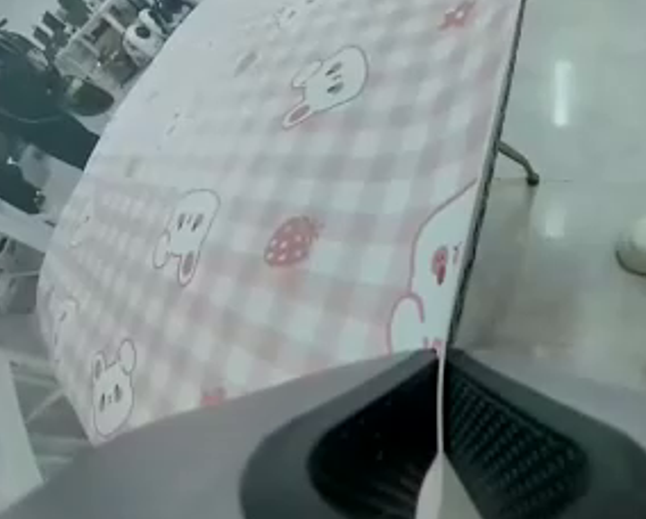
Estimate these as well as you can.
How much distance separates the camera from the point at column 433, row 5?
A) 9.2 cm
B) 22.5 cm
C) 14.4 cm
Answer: B
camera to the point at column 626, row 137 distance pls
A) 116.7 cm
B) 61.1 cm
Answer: B
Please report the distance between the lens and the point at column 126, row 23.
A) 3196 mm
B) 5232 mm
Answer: A
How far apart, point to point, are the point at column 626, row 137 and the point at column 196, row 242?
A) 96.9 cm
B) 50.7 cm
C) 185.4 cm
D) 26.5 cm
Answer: A
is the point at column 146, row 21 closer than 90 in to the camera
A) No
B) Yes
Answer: A
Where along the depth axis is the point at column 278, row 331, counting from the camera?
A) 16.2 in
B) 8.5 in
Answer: B
